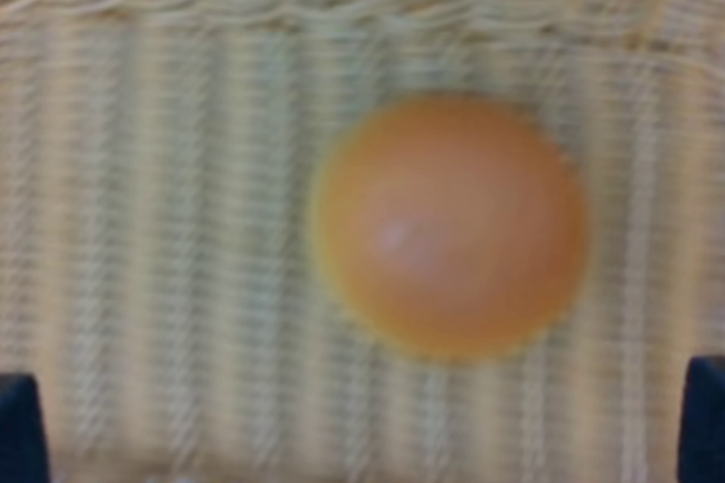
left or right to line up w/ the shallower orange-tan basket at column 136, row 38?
left
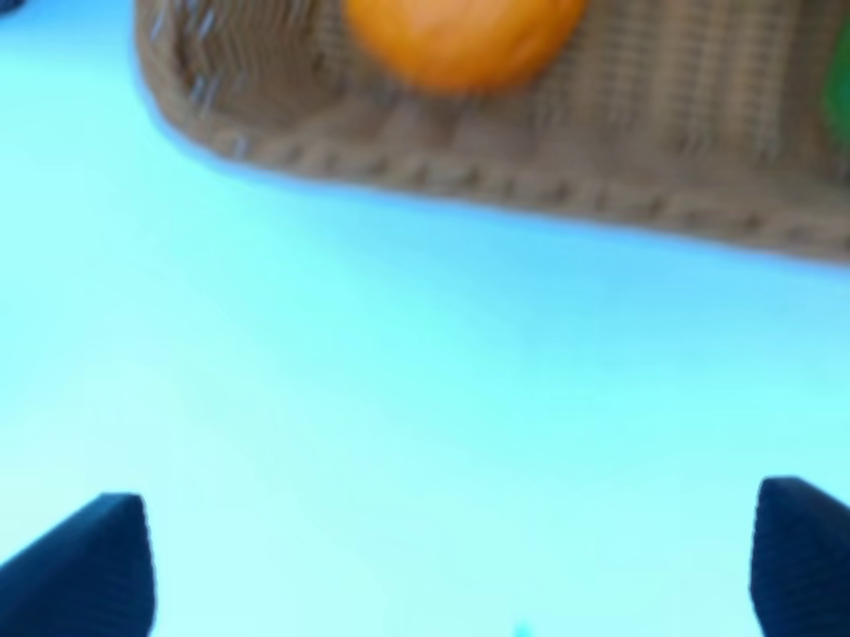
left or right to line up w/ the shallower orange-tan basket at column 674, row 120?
right
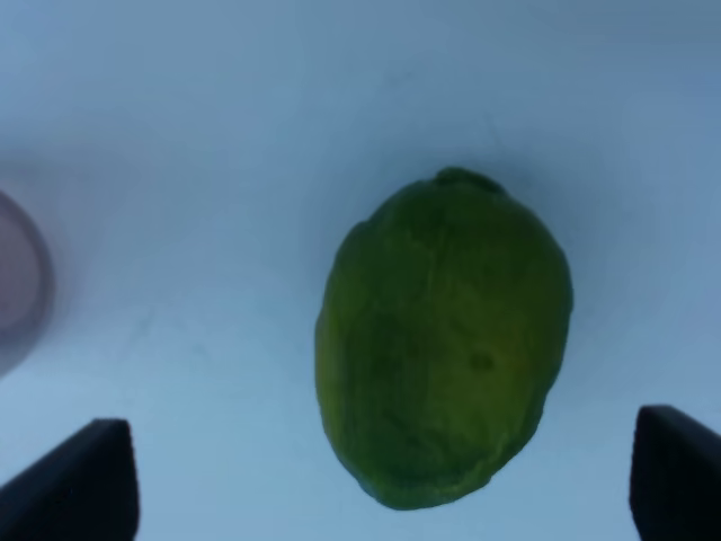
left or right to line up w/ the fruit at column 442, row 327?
right
